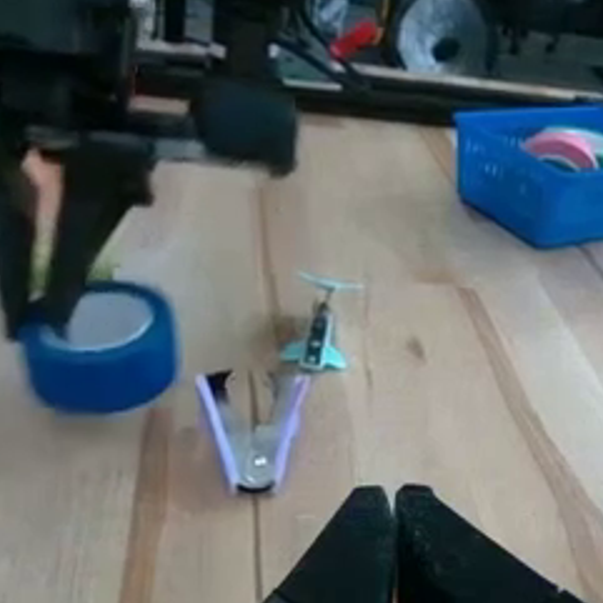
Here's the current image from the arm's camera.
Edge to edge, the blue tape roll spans 5.2 centimetres.
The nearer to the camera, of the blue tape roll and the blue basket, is the blue tape roll.
